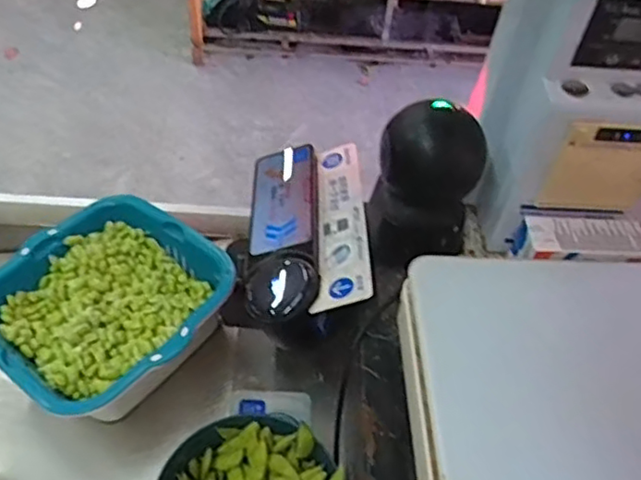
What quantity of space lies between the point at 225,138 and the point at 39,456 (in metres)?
1.837

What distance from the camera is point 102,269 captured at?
0.694 metres

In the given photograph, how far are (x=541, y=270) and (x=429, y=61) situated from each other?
8.014 ft

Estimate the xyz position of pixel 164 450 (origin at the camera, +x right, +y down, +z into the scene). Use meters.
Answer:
(-0.152, 0.206, 0.608)

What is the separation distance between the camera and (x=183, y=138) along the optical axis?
2323 mm

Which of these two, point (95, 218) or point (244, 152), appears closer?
point (95, 218)

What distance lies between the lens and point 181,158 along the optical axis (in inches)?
88.39

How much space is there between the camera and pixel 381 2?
8.956 feet

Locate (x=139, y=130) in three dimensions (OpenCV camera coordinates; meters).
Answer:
(-0.671, -0.407, 2.310)

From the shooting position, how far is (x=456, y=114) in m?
0.532

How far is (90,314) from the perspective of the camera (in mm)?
652

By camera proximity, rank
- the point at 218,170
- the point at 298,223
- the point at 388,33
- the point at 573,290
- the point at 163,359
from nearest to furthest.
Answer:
the point at 573,290 → the point at 163,359 → the point at 298,223 → the point at 218,170 → the point at 388,33

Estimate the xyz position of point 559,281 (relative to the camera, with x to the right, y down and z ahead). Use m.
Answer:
(0.193, 0.033, 0.502)

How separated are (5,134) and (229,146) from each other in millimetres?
793

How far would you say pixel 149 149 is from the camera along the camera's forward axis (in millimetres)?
2245

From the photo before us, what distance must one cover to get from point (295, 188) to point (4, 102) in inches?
81.44

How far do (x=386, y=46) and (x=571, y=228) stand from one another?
240.1 centimetres

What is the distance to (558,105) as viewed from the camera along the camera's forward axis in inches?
19.43

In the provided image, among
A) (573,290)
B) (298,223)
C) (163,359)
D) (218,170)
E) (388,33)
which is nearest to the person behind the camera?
(573,290)

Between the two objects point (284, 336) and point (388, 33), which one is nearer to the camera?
point (284, 336)

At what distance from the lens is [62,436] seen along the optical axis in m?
0.640

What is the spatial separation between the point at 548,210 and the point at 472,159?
87mm

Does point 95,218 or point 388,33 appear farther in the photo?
point 388,33
